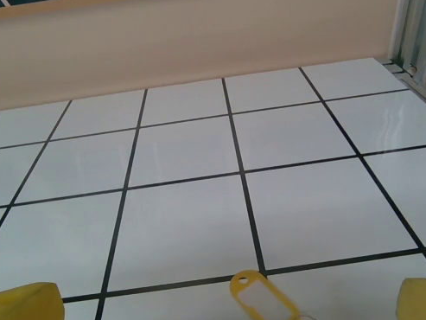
The distance between the lens and the worktop at pixel <187, 213> is 26 cm.
The camera sees the yellow-tagged key at pixel <267, 304> at a depth of 19 cm.
Looking through the camera, the spot at pixel <86, 170> is about 32 cm away.
The straight-line distance between the worktop at pixel <187, 213> and the yellow-tagged key at pixel <267, 304> is 9 cm.
The picture puts the spot at pixel <245, 40> at a depth of 46 cm.
